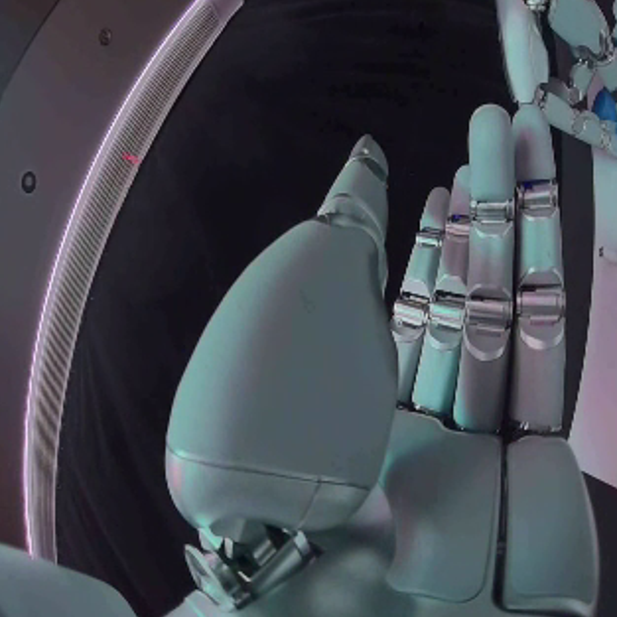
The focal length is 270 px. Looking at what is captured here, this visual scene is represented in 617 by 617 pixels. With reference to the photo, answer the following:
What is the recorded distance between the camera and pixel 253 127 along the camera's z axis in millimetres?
869

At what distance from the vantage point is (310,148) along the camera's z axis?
2.464 ft

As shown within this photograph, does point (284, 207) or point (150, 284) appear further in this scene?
point (150, 284)

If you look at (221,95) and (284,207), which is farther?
(221,95)

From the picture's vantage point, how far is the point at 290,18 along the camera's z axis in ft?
3.106

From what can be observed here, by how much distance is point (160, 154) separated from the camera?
1086 millimetres

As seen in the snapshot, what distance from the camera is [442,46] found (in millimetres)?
621

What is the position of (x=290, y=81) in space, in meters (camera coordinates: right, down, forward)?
(-0.091, -0.661, 0.846)

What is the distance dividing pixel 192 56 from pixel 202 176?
2.349ft

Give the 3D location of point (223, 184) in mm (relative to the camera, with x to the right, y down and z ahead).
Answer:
(-302, -330, 867)

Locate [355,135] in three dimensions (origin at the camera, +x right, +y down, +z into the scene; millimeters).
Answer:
(128, -399, 693)

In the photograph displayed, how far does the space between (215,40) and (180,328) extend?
1270 mm

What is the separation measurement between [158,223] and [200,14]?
0.961m

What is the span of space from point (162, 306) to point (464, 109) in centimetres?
108.9

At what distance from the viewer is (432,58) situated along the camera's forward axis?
0.630 meters

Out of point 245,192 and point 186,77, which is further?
point 186,77

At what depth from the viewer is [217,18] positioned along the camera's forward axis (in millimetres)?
1109

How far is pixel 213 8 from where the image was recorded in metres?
1.066

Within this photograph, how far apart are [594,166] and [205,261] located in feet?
3.077

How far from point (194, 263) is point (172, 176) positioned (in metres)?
0.395

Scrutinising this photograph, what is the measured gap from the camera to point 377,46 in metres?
0.724
